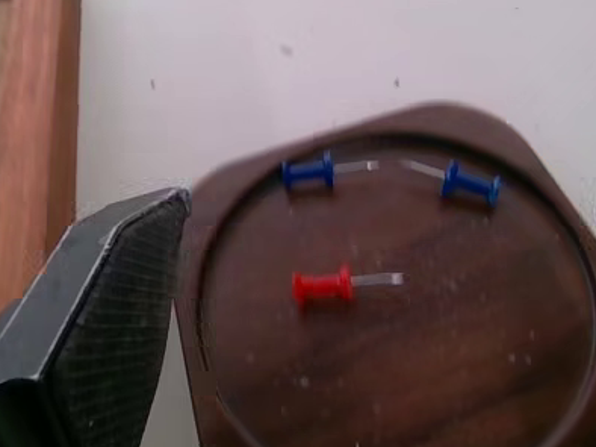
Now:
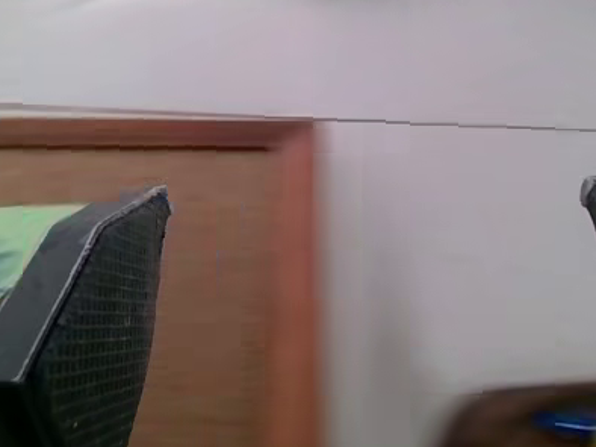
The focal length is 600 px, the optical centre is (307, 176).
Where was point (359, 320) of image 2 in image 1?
[104, 137]
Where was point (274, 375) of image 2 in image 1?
out of view
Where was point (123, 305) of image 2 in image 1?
on the gripper
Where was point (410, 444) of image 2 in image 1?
hidden
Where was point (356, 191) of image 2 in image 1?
[108, 17]
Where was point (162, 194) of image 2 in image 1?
on the gripper
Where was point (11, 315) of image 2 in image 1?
on the gripper
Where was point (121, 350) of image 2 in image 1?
on the gripper
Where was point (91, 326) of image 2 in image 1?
on the gripper
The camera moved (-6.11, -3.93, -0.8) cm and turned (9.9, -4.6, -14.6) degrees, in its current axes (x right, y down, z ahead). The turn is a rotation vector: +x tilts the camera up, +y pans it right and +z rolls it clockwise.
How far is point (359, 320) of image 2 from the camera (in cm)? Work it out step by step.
Same point in image 1: (104, 137)
Lens distortion: small
Corrected for the turn = (104, 137) rotated by (-9.9, 4.6, 14.6) degrees = (159, 197)
Parallax in x = 159 - 359 = -200 px
Pixels from centre = 159 - 307 = -148 px
Depth = (focal length · move right - pixels from centre · move ahead) / parallax = (600 · (-6.11) - (-148) · (-0.8)) / (-200) = (-3666 - 118.4) / (-200) = -3784.4 / (-200) = 18.9 cm
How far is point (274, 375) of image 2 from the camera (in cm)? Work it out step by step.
Same point in image 1: out of view, so can't triangulate
Estimated depth ≈ 16.4 cm
